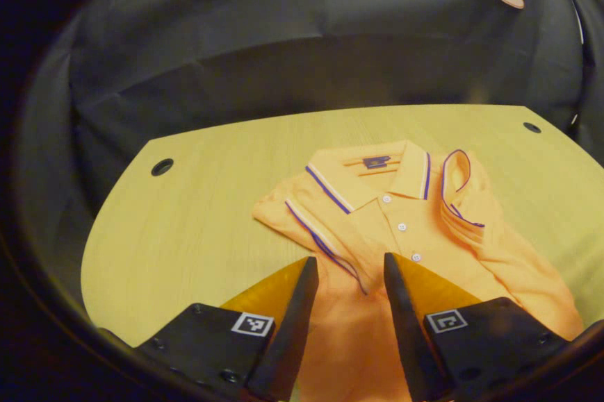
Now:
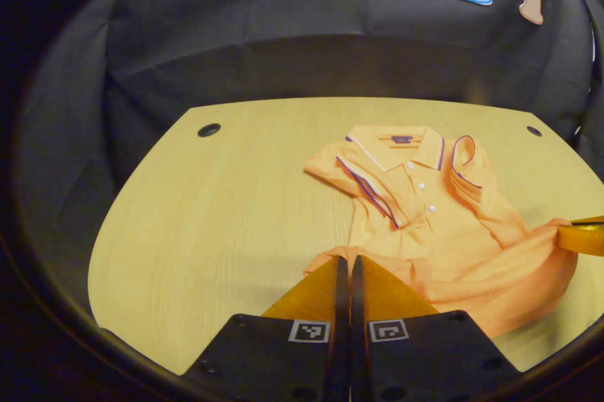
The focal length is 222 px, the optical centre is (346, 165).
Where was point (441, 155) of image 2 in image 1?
[426, 178]
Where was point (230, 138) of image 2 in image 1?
[181, 176]
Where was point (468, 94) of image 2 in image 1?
[452, 92]
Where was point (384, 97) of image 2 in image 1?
[354, 107]
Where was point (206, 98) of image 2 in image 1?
[167, 124]
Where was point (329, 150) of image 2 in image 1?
[282, 188]
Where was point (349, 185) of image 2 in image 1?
[302, 238]
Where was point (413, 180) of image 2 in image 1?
[390, 219]
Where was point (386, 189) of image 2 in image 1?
[349, 245]
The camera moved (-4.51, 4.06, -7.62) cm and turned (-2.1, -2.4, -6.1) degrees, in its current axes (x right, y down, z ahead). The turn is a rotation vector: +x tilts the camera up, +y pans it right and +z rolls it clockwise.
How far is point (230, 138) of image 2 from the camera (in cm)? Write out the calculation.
Match in image 1: (181, 176)
Lens distortion: too large to triangulate
Depth ≈ 41.6 cm
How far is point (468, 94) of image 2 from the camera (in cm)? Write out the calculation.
Match in image 1: (452, 92)
Lens distortion: too large to triangulate
Depth ≈ 55.5 cm
